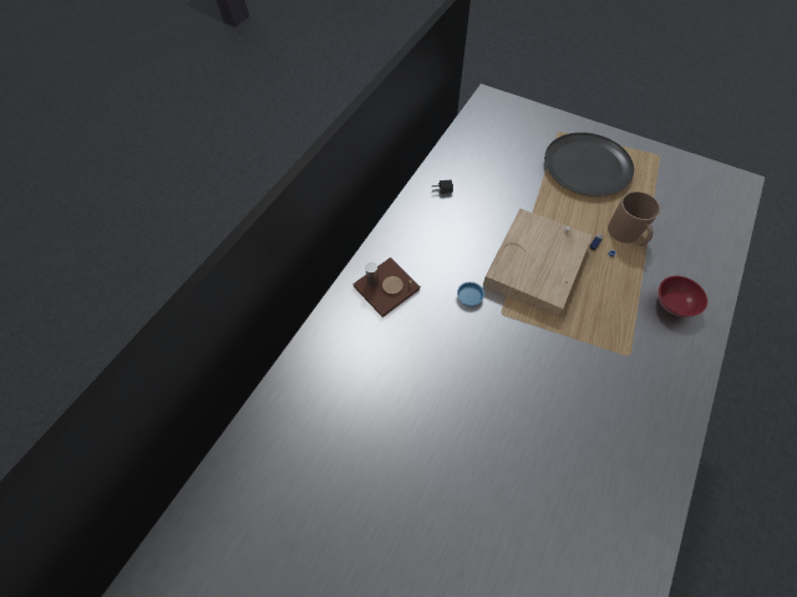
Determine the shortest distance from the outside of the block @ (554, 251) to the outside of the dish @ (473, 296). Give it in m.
0.010
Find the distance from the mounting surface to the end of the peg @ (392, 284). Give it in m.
0.007
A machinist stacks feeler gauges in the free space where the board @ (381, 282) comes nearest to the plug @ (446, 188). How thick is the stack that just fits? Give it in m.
0.210
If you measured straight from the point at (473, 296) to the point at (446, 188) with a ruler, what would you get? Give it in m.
0.282
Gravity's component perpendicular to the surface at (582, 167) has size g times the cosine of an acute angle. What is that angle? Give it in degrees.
0
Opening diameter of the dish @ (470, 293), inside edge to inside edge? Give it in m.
0.050
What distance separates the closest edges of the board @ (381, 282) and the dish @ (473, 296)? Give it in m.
0.075
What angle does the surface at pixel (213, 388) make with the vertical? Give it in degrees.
0
